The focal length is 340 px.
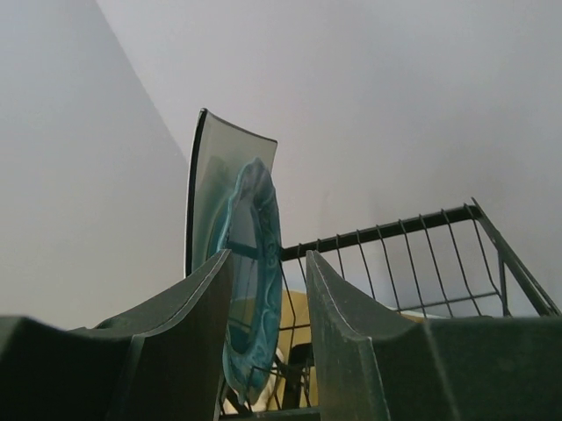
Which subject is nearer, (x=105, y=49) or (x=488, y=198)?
(x=488, y=198)

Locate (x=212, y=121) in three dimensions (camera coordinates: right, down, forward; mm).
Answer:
(-44, -58, 212)

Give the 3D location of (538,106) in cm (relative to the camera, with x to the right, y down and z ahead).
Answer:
(27.5, -11.7, 36.6)

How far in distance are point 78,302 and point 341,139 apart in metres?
0.522

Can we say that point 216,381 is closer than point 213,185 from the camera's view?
Yes

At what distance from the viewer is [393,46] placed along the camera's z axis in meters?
0.408

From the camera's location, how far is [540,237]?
0.436 meters

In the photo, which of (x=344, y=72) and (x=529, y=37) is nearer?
(x=529, y=37)

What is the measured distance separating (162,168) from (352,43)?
452 mm

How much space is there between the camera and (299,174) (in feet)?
1.971

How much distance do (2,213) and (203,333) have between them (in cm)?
58.5

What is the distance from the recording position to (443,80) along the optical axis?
40.1 centimetres

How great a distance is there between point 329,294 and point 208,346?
0.038 m

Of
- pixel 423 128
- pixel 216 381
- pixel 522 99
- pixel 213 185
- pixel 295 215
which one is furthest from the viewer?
pixel 295 215

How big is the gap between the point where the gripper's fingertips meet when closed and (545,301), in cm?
21.5

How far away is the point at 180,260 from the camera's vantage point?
74.2cm

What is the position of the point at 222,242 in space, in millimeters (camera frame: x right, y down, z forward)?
(-38, 17, 214)

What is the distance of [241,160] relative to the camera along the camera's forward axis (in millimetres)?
268

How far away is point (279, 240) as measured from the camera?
38.9cm

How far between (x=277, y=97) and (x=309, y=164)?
0.392ft

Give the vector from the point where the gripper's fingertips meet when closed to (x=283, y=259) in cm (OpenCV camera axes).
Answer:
(0.6, 3.3, 25.5)

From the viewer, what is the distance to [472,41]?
36.5 cm

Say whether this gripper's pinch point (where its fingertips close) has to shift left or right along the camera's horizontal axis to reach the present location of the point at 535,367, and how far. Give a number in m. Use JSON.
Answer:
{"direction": "right", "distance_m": 0.029}

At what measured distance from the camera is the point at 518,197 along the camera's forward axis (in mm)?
425

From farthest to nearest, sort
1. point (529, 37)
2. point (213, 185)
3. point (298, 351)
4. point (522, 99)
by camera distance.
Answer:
point (298, 351), point (522, 99), point (529, 37), point (213, 185)

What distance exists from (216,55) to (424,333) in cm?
59.0

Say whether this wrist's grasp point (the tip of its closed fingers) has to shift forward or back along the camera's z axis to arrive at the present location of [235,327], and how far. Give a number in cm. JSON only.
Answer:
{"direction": "forward", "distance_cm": 11.6}
